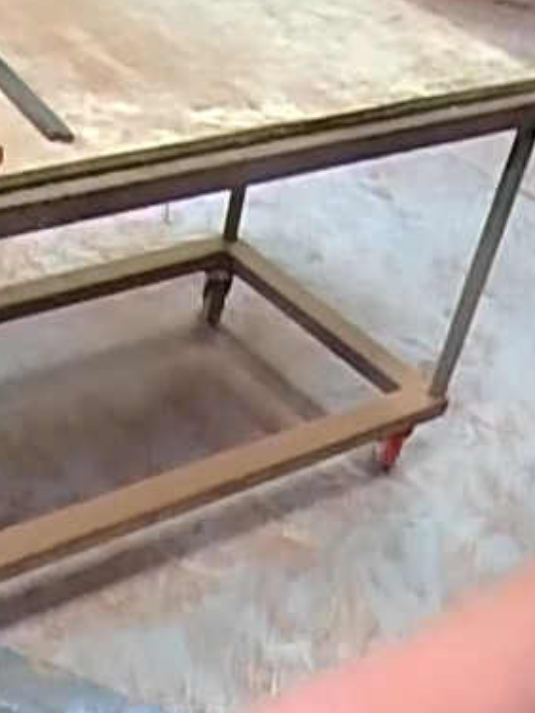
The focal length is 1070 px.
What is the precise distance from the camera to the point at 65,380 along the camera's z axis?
6.568 ft

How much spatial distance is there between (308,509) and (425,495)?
223 mm

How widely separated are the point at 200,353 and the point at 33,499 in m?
0.512

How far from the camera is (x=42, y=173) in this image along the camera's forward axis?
1130mm

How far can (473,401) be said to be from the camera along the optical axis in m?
2.131

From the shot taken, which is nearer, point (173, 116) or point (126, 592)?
point (173, 116)

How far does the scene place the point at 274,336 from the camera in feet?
6.848

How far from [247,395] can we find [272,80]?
0.762 m

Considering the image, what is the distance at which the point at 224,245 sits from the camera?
6.926ft

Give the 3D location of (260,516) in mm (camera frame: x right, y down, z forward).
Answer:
(-10, 271, 1809)

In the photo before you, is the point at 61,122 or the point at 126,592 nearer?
the point at 61,122

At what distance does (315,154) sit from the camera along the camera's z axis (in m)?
1.343

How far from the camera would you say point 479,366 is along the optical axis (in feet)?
7.184

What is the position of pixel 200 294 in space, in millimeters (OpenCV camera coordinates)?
(-132, -115, 2104)

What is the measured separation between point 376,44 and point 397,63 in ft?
0.276

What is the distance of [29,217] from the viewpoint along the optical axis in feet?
3.756

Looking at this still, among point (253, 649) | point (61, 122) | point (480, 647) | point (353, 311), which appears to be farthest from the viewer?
point (353, 311)

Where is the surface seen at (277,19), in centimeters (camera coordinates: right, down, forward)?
(0.7, -46.2, 161.9)

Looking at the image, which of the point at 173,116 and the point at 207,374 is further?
the point at 207,374

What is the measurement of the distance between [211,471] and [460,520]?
1.641 ft

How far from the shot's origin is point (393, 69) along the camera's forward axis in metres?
1.510

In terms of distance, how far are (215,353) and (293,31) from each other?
0.679 m

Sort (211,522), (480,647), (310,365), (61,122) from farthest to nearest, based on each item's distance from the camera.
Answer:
1. (310,365)
2. (211,522)
3. (61,122)
4. (480,647)
